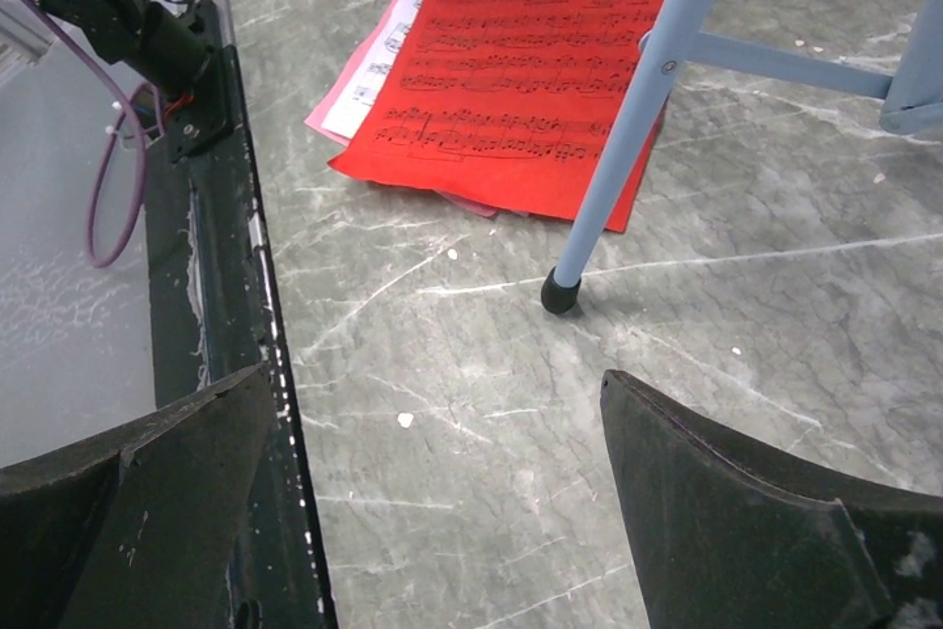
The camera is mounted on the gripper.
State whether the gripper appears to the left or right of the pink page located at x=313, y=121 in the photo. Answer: right
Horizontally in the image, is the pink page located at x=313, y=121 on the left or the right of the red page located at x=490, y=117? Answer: left
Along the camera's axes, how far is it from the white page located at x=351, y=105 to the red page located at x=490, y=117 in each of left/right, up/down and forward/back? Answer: right 104 mm, then down 33 mm, then back 68 mm
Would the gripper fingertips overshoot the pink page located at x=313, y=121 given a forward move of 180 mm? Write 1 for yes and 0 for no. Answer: 0
